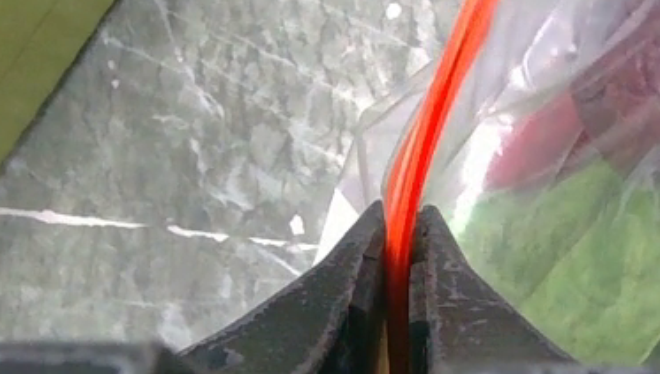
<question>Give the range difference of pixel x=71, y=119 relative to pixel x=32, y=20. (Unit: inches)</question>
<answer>Pixel x=71, y=119 is farther by 2.3 inches.</answer>
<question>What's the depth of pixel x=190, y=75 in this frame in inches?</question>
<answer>15.3 inches.</answer>
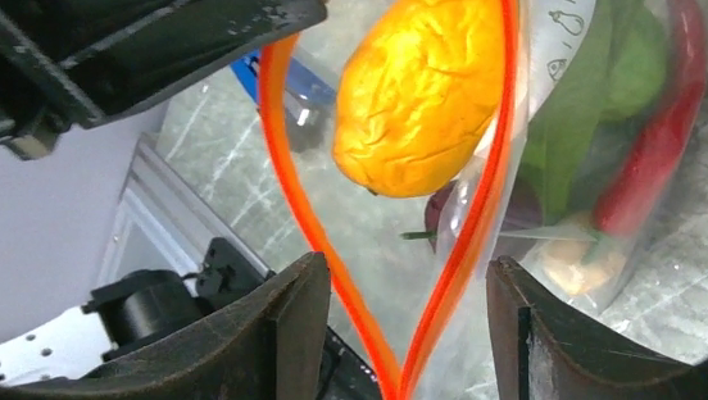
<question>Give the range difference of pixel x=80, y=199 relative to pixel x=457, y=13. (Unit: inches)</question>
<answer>Pixel x=80, y=199 is farther by 20.5 inches.</answer>
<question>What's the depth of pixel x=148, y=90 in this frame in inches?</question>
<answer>7.6 inches.</answer>
